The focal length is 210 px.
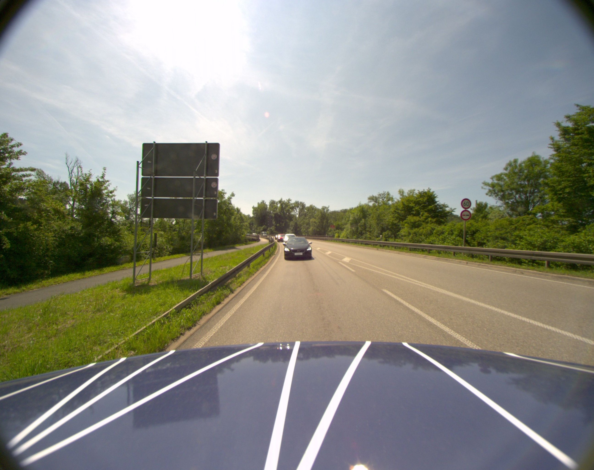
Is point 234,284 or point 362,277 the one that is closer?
point 234,284

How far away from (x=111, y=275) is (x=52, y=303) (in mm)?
4852

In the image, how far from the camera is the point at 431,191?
23227 mm

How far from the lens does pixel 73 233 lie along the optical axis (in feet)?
34.6

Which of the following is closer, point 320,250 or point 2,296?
point 2,296

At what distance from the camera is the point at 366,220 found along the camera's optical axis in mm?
31296

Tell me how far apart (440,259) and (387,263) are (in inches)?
112

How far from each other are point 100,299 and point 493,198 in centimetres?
4623

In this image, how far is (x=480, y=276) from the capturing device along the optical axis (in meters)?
7.71

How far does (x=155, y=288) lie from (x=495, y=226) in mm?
17349

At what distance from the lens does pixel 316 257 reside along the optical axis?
14.9 m

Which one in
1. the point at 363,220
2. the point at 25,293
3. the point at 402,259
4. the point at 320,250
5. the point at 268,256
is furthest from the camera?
the point at 363,220

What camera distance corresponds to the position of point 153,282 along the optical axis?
7.64 metres

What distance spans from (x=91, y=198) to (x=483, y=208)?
49.9 meters

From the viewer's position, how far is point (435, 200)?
2358cm

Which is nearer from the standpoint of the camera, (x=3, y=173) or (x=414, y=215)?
(x=3, y=173)

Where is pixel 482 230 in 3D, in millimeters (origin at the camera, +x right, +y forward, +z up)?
(11647, 13164, 434)

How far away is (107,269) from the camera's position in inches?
477

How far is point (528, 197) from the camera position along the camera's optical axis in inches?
1183

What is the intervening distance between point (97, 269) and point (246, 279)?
1020cm

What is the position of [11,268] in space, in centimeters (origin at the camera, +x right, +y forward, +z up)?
(-1168, 849, -127)

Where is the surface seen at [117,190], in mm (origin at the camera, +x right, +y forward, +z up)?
(-11248, 12993, 2899)

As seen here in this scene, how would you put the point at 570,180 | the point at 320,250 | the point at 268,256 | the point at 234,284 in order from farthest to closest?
the point at 320,250
the point at 268,256
the point at 570,180
the point at 234,284
